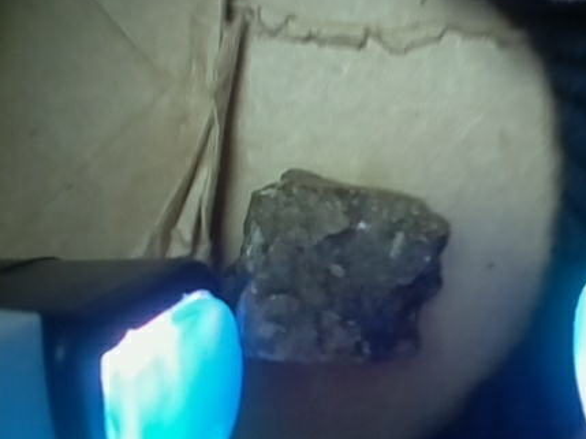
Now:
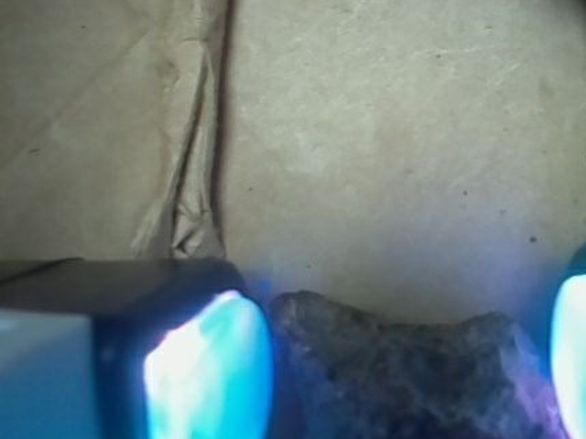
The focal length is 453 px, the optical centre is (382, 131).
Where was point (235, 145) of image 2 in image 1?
[244, 185]
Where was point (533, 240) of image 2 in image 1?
[491, 265]
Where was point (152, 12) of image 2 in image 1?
[173, 73]
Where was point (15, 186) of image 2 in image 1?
[61, 217]
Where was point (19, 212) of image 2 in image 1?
[65, 239]
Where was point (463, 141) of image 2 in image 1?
[433, 183]
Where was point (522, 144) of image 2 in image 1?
[483, 186]
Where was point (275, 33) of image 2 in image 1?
[276, 90]
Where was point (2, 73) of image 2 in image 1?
[45, 120]
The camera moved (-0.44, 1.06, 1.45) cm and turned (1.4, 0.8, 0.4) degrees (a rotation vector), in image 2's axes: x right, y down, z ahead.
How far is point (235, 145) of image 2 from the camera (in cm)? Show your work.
Match in image 1: (244, 185)
Lens distortion: small
Corrected for the turn = (244, 185) rotated by (-1.4, -0.8, -0.4) degrees = (237, 198)
Disparity in y = 198 − 145 = 53 px
Pixels from centre = 198 − 131 = 67 px
Depth = (focal length × move down − pixels from centre × move ahead) ÷ disparity = (453 × 1.06 − 67 × 1.45) ÷ 53 = (480.18 − 97.15) ÷ 53 = 383.03 ÷ 53 = 7.2 cm
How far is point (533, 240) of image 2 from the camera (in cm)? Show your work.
Match in image 1: (491, 265)
Lens distortion: small
Corrected for the turn = (491, 265) rotated by (-1.4, -0.8, -0.4) degrees = (486, 276)
Disparity in x = 486 − 533 = -47 px
Pixels from centre = 486 − 382 = 104 px
Depth = (focal length × move right − pixels from centre × move ahead) ÷ disparity = (453 × (-0.44) − 104 × 1.45) ÷ (-47) = (-199.32 − 150.8) ÷ (-47) = -350.12 ÷ (-47) = 7.4 cm
